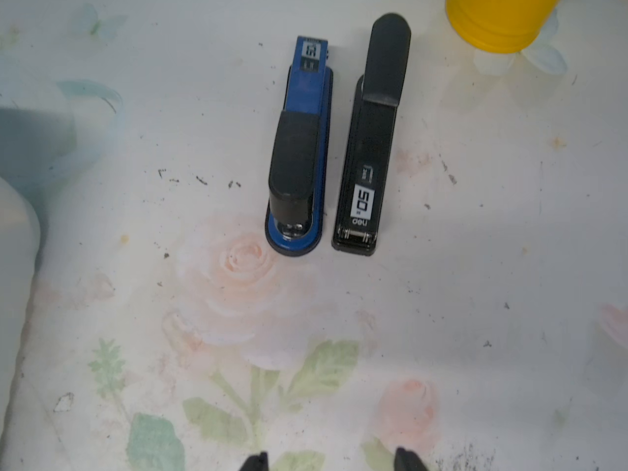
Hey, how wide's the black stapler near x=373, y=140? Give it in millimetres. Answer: Roughly 30 mm
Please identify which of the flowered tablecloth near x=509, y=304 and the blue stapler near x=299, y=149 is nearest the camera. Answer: The blue stapler
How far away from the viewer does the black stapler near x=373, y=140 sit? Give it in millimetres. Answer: Roughly 222 mm
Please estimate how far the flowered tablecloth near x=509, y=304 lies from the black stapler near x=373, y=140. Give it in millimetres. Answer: Roughly 150 mm
